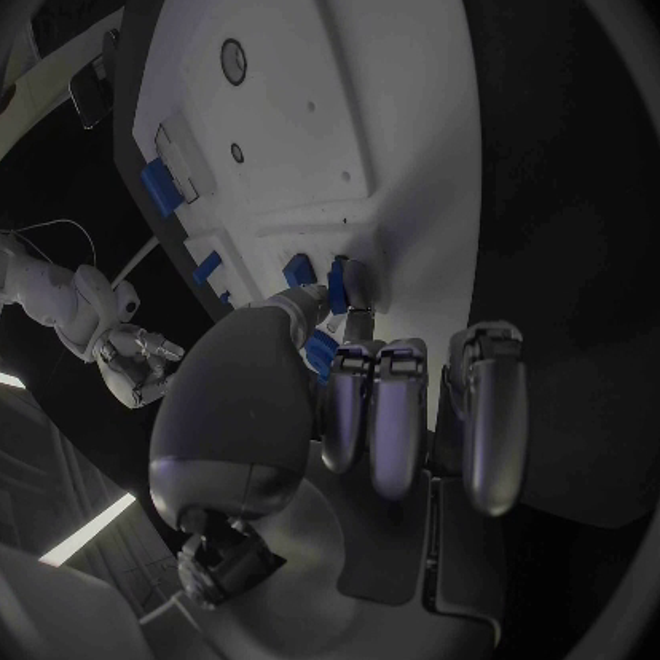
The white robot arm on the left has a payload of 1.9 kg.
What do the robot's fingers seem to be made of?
metal and plastic
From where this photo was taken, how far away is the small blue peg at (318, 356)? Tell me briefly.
Maybe 0.243 m.
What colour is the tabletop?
white or light grey
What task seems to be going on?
A robot hand is handling small parts on a board.
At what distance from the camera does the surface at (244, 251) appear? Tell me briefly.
Close to 0.226 m.
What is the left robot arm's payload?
1.9 kg
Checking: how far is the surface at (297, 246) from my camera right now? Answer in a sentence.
Its depth is about 0.152 m.
